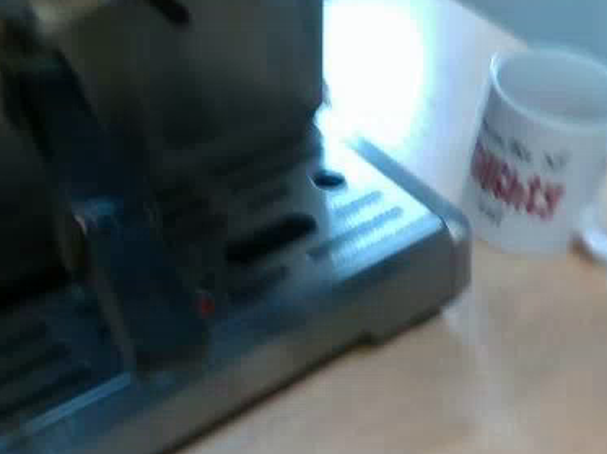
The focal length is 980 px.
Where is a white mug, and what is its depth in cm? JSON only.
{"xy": [511, 186], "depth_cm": 56.1}
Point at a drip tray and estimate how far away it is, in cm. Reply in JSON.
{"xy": [311, 248], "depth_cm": 48.4}
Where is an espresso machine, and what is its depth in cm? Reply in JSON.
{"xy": [98, 223], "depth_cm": 26.8}
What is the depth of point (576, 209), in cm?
56.7
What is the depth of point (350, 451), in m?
0.469
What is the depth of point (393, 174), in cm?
53.6
